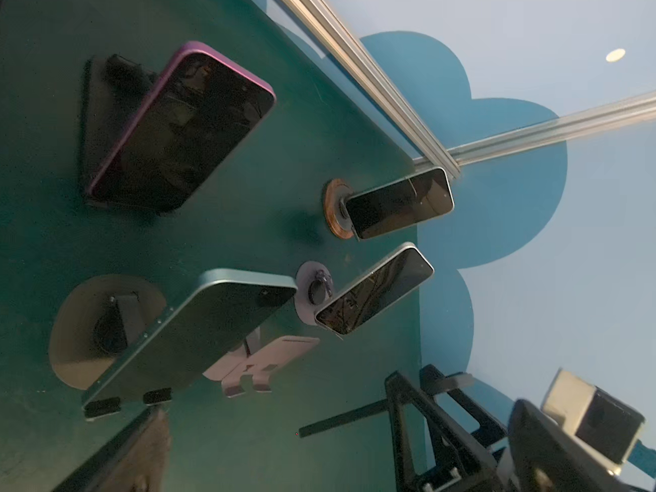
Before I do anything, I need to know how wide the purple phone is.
I'd estimate 6.7 cm.
